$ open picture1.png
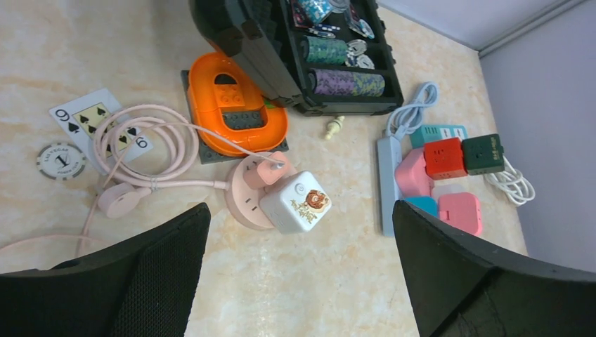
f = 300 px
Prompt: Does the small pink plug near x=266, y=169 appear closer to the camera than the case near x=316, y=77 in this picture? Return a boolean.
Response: True

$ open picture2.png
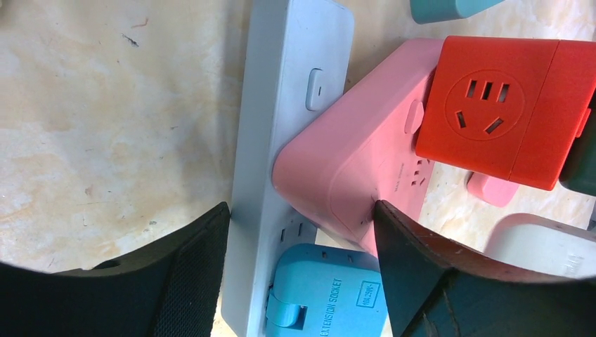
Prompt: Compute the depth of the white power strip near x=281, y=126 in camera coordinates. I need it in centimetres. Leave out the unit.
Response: 12.6

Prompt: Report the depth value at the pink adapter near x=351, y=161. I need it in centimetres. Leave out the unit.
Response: 11.9

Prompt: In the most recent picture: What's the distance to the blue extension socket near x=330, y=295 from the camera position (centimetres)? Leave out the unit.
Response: 14.3

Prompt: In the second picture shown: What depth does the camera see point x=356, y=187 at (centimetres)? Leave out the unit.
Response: 12.7

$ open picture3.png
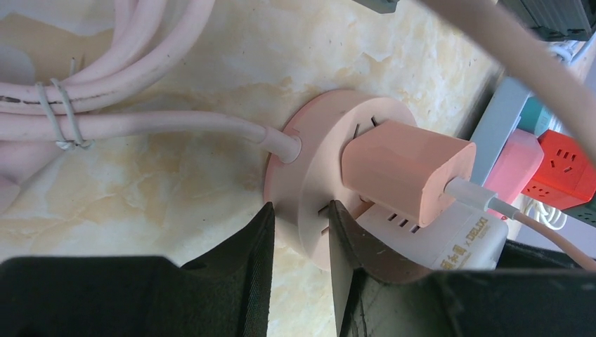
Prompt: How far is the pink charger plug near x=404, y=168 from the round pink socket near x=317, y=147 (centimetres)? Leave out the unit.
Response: 3.8

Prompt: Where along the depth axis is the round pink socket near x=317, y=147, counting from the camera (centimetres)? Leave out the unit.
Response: 13.5

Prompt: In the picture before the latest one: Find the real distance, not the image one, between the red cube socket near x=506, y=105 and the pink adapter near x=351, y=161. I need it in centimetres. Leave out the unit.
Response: 7.3

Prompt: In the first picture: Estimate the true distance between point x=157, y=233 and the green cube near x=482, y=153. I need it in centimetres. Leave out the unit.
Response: 52.5

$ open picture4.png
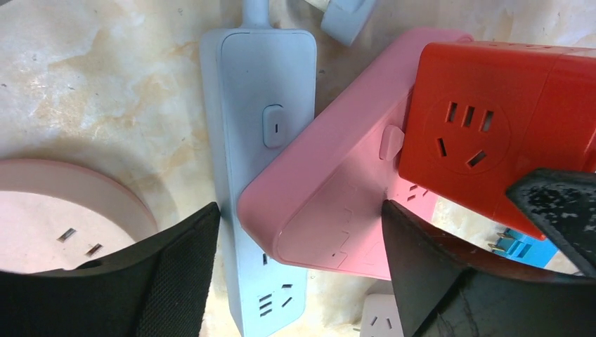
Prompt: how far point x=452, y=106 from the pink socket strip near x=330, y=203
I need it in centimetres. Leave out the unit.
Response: 5.8

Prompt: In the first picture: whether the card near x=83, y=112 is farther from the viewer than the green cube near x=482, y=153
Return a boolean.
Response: False

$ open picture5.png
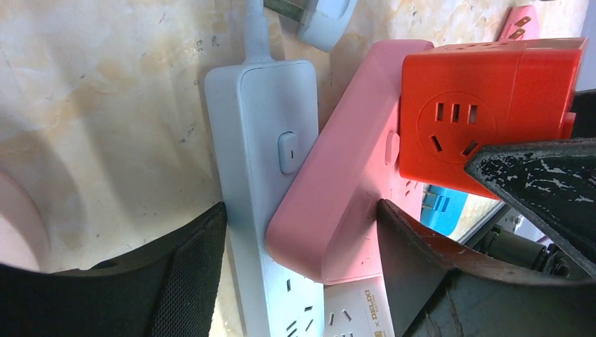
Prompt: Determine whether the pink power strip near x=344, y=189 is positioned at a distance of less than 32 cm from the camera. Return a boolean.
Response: True

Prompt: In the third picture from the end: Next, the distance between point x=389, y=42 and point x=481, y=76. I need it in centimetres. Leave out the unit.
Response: 15.4

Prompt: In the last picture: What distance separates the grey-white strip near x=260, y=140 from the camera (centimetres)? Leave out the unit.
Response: 12.1

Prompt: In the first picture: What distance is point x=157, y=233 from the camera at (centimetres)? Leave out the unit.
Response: 10.1

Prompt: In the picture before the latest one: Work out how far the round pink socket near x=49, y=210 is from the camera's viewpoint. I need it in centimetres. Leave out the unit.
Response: 12.1

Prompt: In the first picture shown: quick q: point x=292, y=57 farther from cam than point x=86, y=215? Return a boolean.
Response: True

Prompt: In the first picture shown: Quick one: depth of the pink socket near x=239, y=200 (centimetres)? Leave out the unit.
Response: 36.8

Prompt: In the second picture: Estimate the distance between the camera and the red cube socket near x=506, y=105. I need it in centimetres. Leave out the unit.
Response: 12.9

